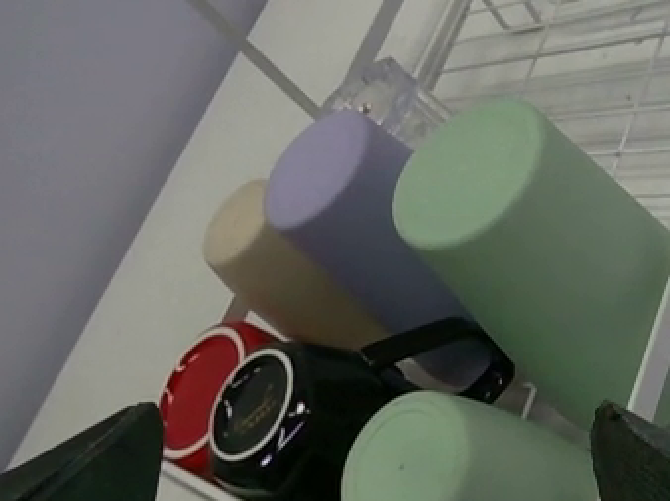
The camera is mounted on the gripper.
How far must you still advance to be level with the tan smooth tumbler at [278, 282]?
1: 40 centimetres 2: 26 centimetres 3: 17 centimetres
3
Compute the distance from the fingertips to the red cup at [191, 391].
1: 25 centimetres 2: 54 centimetres 3: 12 centimetres
1
The tan smooth tumbler at [278, 282], left or right of the fingertips, and how much?
1: left: 5 centimetres 2: right: 5 centimetres
1
